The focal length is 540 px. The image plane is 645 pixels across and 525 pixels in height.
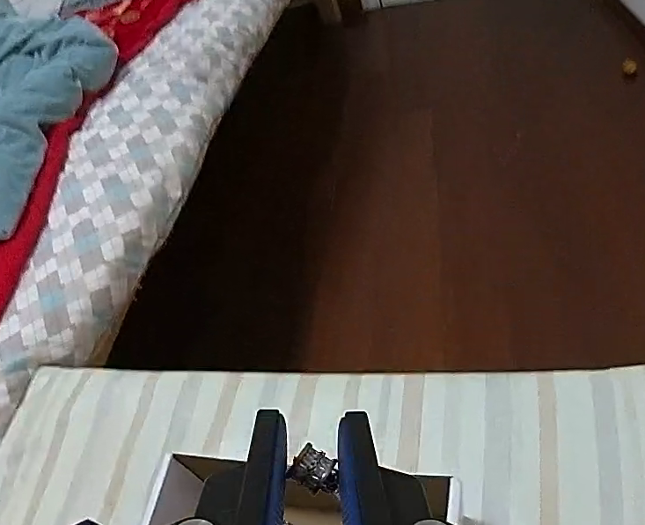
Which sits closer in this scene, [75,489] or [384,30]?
[75,489]

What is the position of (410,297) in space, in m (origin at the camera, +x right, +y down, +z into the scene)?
(0.166, 0.065, 1.017)

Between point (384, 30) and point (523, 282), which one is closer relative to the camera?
point (523, 282)

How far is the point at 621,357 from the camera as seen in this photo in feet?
2.642

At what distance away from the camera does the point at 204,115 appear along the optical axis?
842 mm

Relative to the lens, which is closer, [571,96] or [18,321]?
[18,321]

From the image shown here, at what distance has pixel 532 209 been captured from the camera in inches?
43.02

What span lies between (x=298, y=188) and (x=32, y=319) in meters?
0.892

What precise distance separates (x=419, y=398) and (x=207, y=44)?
0.847m

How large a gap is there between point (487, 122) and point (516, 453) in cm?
116.4

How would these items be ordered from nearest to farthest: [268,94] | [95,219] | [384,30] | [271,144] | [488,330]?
[95,219] → [488,330] → [271,144] → [268,94] → [384,30]

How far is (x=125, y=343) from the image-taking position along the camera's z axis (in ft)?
3.692

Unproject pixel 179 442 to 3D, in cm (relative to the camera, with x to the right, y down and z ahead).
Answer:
(-11.2, 14.2, 40.2)

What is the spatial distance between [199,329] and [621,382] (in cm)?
89.8

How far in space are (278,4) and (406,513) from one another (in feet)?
4.445

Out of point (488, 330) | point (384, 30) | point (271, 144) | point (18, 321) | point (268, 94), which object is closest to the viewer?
point (18, 321)

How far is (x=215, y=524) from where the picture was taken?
2.94 inches

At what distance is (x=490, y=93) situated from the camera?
1.435m

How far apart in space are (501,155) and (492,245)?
0.979 feet

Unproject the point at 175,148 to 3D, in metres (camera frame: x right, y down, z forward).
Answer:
(-0.212, -0.166, 0.755)

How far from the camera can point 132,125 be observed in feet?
2.525

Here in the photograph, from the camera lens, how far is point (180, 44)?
97.1 cm

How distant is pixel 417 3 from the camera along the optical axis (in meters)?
2.039
